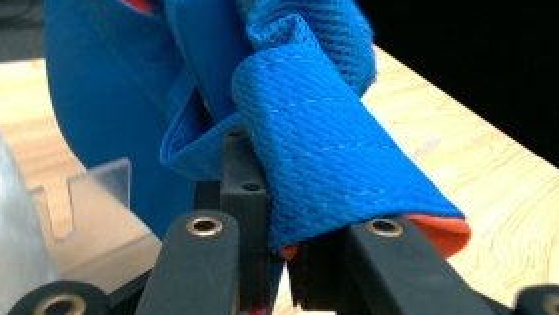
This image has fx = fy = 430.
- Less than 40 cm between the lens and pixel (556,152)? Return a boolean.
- False
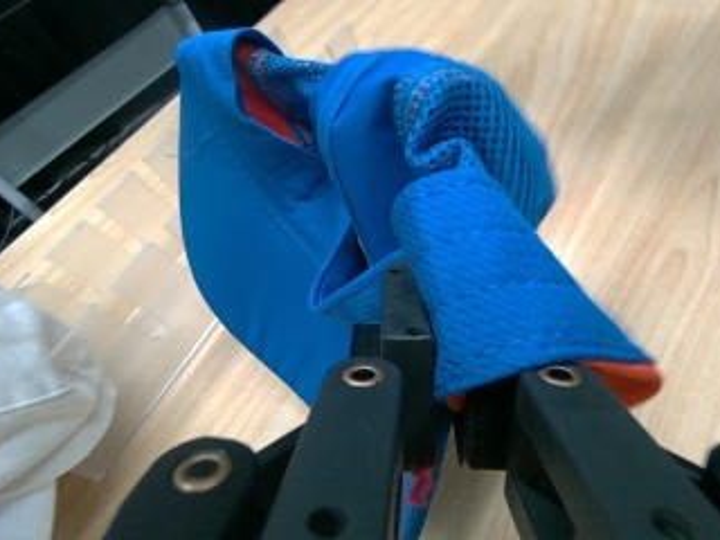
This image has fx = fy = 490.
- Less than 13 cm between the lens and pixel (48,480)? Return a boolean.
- False
